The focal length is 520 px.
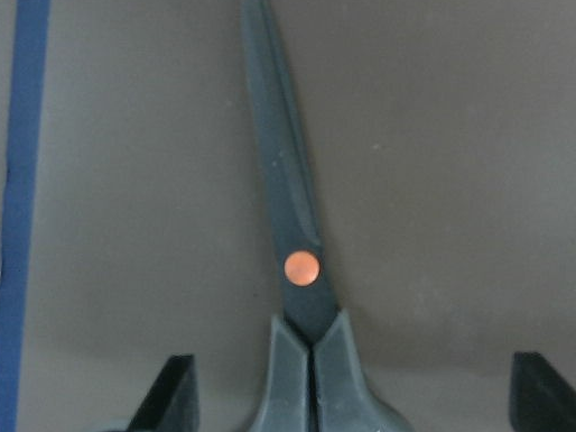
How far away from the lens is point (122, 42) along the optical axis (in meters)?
0.16

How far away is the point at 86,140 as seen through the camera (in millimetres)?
165

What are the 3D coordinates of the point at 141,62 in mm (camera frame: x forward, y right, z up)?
(160, -44, 46)

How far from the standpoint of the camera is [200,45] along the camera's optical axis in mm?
157

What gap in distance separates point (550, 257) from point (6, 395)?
184mm

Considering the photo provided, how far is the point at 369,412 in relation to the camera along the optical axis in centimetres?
15.0

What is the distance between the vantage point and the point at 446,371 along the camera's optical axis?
0.16m

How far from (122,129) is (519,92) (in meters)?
0.12

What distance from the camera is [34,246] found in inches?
6.76

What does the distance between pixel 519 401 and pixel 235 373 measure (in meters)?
0.09

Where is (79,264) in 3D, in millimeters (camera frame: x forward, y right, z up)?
(170, -67, -16)

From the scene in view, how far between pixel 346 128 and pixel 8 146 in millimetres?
107

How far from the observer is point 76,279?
0.17 meters

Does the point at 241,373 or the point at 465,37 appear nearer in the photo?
the point at 465,37

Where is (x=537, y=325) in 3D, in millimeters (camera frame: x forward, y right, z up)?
(153, 76, -33)

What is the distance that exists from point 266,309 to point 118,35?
9.5 cm

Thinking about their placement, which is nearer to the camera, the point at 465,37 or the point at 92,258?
the point at 465,37

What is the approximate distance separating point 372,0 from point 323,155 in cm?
4.6

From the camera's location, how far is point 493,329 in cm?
15.5

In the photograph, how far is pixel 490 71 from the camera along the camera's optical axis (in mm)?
147
